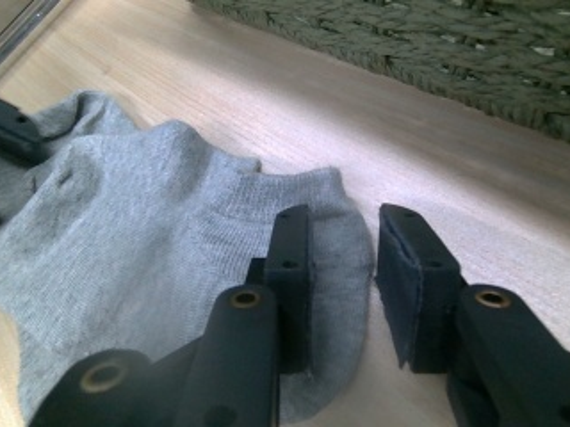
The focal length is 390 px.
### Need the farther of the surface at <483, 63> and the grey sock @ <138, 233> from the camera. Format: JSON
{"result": "grey sock @ <138, 233>"}

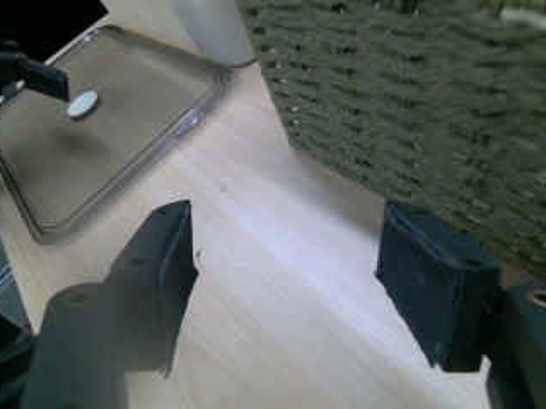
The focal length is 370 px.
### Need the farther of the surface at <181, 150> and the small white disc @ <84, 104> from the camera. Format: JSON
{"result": "small white disc @ <84, 104>"}

